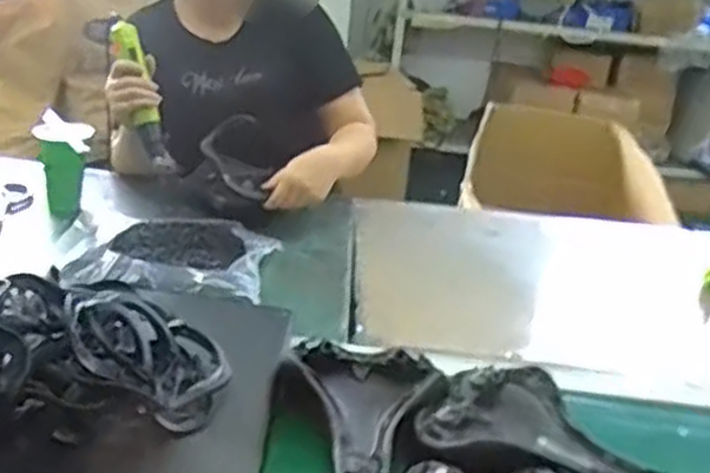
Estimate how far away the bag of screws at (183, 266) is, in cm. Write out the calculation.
Edge pixels: (59, 270), (261, 290)
Real span ≈ 29.2 cm
Apparent span = √((261 − 59)² + (290 − 270)²) = 203 px
Focal length ≈ 850 px
Distance from the camera = focal length × real span / apparent span = 850 × 29.2 / 203 = 122.3 cm
